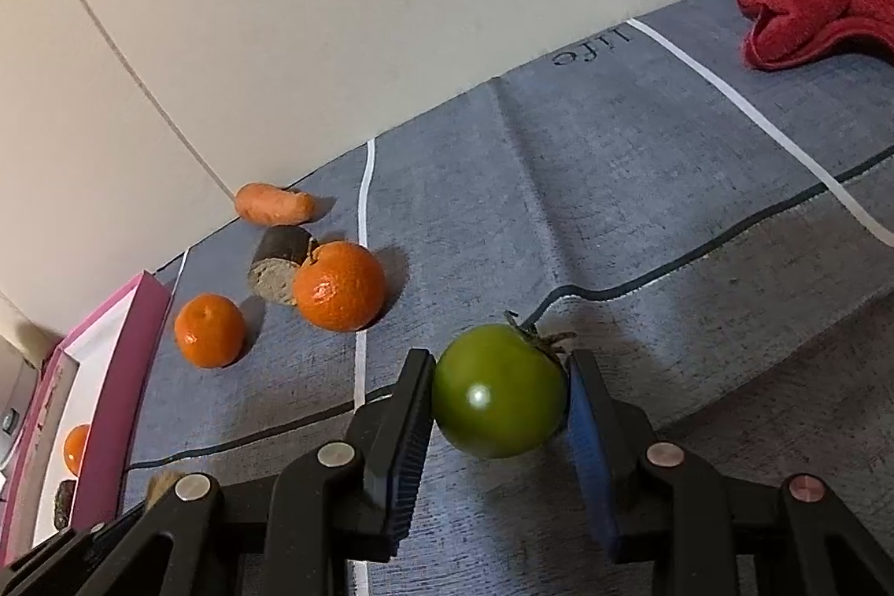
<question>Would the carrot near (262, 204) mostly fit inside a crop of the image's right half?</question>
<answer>no</answer>
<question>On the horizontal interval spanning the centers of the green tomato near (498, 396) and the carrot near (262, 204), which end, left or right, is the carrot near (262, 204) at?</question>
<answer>left</answer>
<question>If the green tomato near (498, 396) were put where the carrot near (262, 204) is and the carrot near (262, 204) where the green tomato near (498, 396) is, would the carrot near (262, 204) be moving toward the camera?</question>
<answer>yes</answer>
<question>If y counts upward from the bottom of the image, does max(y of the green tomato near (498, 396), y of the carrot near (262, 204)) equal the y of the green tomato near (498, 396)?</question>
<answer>no</answer>
